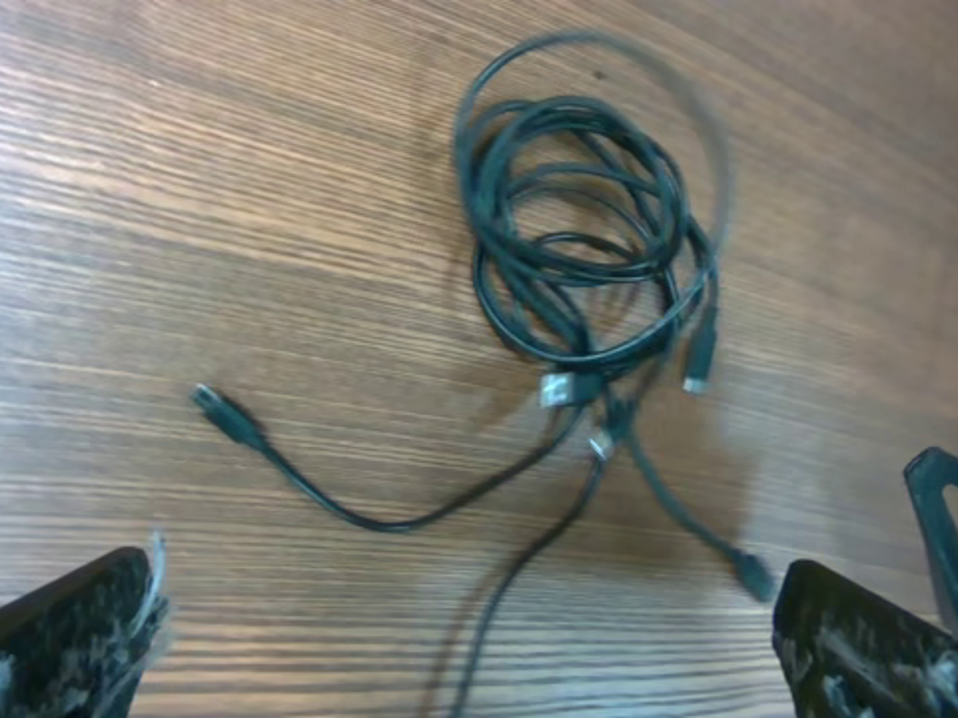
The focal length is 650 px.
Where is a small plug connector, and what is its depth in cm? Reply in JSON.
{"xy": [226, 415], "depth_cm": 21.6}
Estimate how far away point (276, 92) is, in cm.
22.7
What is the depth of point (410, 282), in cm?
24.7
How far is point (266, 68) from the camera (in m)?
0.226
